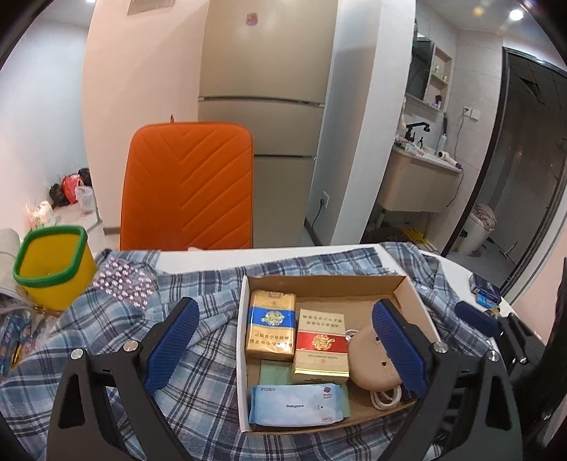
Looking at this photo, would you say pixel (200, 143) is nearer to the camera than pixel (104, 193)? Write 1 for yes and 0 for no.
1
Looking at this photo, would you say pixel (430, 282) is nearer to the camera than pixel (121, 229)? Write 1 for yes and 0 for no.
1
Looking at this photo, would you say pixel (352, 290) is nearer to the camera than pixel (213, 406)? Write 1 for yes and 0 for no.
0
